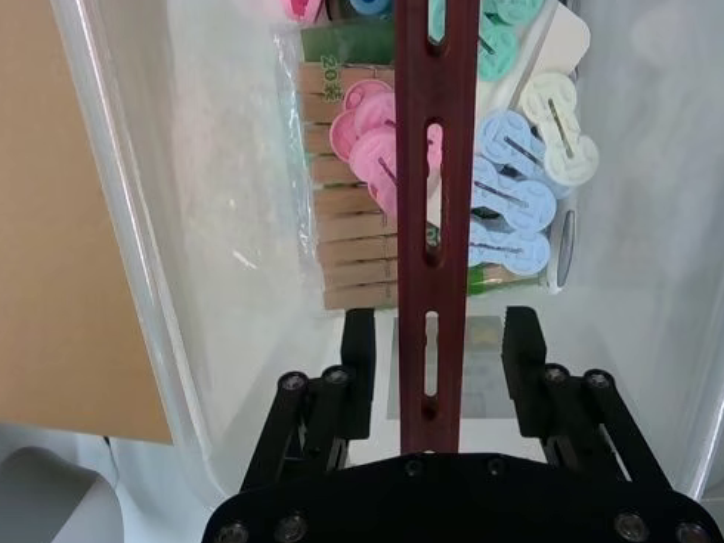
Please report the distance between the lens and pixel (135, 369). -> approx. 466mm
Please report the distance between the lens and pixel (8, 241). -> approx. 424mm
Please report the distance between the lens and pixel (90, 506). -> approx. 552mm
